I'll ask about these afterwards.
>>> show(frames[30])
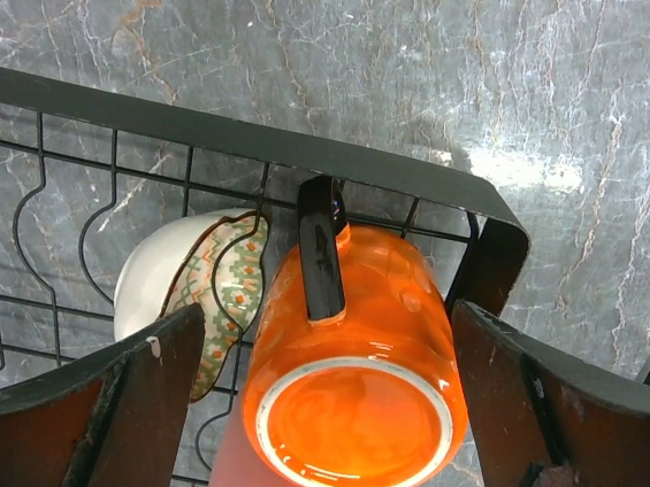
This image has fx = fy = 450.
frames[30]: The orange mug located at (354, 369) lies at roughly 15 cm from the camera.
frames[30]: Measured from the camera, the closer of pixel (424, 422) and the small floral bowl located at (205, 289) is pixel (424, 422).
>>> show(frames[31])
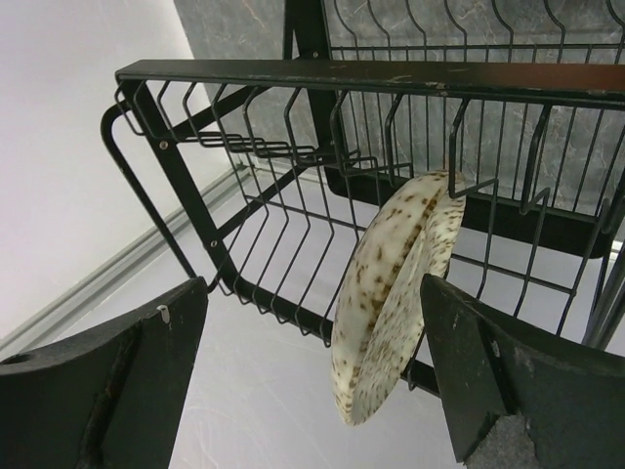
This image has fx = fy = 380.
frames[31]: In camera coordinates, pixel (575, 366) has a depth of 6 cm.
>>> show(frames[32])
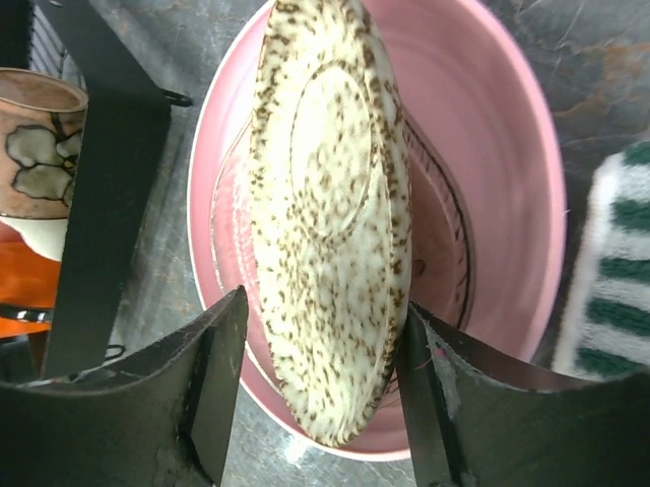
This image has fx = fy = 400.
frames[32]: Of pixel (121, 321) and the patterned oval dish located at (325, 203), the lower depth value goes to the patterned oval dish located at (325, 203).
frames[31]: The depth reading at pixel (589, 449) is 6 cm.
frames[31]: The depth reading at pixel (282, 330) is 45 cm.
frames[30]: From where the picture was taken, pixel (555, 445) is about 8 cm away.
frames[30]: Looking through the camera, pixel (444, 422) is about 15 cm away.
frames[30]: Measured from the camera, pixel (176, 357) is 12 cm away.
